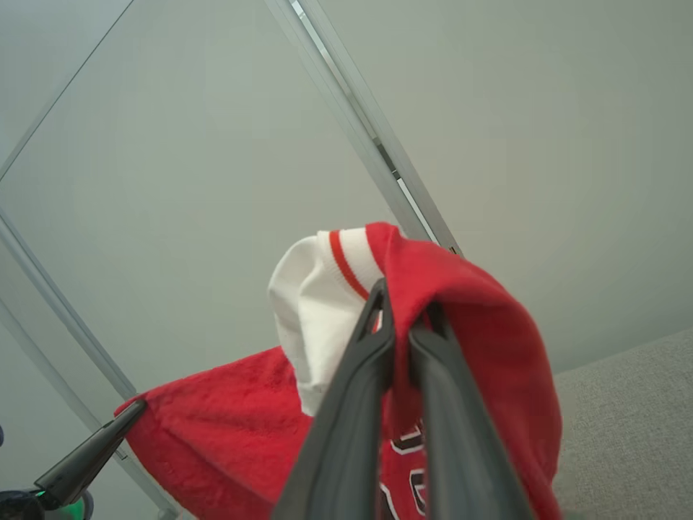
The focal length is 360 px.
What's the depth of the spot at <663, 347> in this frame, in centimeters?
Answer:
31.9
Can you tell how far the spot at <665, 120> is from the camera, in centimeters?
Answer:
44.0
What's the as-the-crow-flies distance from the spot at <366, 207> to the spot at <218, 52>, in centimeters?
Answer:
36.3
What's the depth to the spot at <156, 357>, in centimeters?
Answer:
88.8
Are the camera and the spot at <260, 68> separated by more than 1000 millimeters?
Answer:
no
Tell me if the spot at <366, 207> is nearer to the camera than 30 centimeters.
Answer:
no
